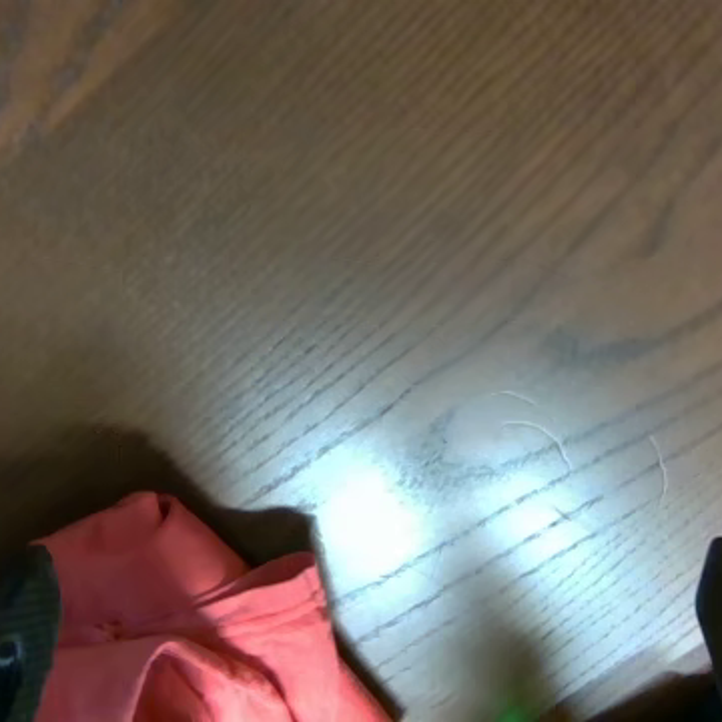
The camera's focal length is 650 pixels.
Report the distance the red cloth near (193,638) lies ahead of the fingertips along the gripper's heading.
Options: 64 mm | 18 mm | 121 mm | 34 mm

121 mm

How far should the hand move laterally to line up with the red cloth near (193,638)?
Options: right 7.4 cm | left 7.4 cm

left 7.4 cm

